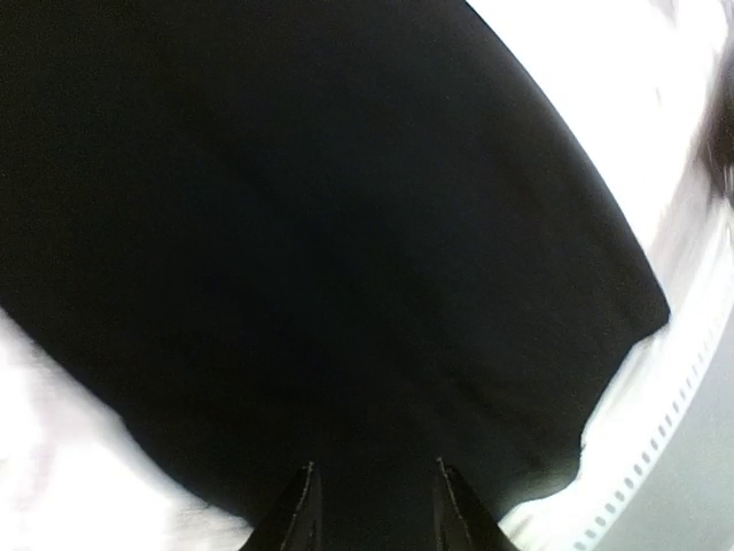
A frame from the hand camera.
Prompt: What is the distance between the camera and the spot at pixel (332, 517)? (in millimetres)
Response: 152

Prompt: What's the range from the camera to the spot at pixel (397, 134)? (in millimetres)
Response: 150

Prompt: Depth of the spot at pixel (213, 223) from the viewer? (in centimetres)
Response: 13.6

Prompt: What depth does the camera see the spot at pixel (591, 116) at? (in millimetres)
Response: 177

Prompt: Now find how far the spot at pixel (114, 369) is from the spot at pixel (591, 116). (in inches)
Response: 10.3

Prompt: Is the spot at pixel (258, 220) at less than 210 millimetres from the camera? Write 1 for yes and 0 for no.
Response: 1

